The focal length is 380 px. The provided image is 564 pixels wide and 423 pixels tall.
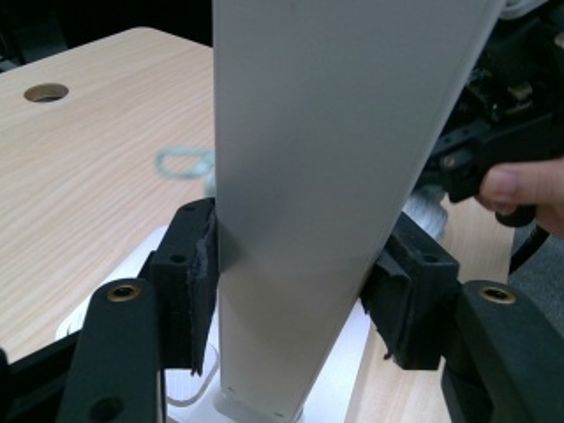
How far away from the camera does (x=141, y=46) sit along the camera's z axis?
56.3 centimetres

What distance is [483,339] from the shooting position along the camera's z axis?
0.063 m

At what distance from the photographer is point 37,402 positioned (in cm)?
5.8

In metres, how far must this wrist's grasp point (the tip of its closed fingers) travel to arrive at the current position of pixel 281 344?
0.036

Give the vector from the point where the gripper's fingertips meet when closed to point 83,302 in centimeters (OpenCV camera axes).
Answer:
(-13.5, 5.4, 13.4)

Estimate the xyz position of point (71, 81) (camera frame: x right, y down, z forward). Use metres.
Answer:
(-0.266, -0.164, 0.463)

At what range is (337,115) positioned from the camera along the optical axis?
0.209 ft

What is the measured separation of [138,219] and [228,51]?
275 millimetres

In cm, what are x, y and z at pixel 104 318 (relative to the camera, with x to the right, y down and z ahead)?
(-2.9, 1.8, 6.1)

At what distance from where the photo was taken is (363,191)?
72 millimetres

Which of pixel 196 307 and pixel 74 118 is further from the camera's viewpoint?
pixel 74 118

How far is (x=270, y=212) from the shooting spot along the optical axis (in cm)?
8.2

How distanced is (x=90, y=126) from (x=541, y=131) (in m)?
0.395

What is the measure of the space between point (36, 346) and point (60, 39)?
7.260ft

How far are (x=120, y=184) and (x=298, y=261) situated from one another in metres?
0.294

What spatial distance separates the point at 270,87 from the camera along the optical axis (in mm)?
64

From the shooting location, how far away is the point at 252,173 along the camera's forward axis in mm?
76

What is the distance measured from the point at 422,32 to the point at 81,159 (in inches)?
14.68

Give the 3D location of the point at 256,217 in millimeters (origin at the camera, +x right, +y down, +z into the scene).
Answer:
(-6, 1, 84)

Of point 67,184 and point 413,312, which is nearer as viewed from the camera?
point 413,312

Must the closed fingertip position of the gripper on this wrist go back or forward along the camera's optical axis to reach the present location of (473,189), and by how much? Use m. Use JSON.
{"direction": "forward", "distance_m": 0.103}

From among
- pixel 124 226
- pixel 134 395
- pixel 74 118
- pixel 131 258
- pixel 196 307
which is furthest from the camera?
pixel 74 118

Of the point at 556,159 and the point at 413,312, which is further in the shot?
the point at 556,159

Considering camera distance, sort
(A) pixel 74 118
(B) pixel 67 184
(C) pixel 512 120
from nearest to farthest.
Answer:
1. (C) pixel 512 120
2. (B) pixel 67 184
3. (A) pixel 74 118

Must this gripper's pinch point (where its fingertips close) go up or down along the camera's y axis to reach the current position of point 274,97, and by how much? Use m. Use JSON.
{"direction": "up", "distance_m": 0.027}

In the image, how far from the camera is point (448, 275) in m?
0.076

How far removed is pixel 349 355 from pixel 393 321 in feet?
0.567
